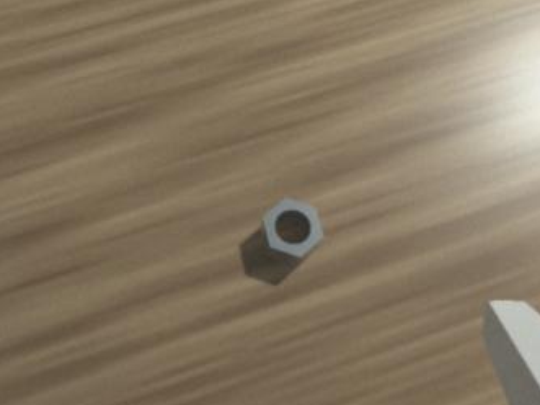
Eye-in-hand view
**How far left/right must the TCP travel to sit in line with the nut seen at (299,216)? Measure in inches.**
0.8 to the right

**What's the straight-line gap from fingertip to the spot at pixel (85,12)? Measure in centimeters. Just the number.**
17.2

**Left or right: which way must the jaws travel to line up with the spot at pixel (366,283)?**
right

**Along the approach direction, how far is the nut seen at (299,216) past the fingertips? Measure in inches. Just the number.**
4.3

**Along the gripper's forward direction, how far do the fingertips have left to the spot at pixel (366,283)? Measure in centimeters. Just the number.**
9.9

